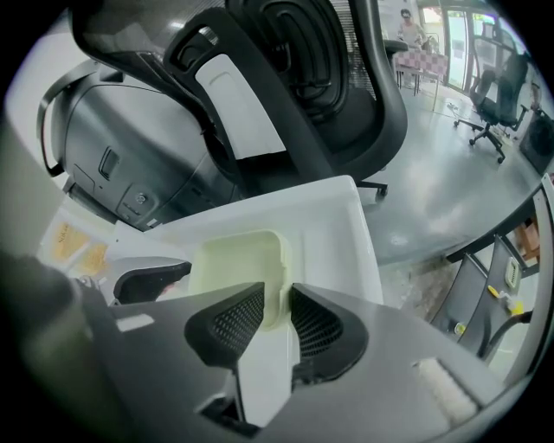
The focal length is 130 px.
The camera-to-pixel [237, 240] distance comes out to 137 mm.
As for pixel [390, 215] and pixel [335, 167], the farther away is pixel [390, 215].
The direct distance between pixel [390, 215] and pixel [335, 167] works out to 488 mm.
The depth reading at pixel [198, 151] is 395 mm.
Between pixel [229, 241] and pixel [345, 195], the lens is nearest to pixel [345, 195].
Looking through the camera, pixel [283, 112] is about 142 mm away.
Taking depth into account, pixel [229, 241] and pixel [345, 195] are 127 mm apart.
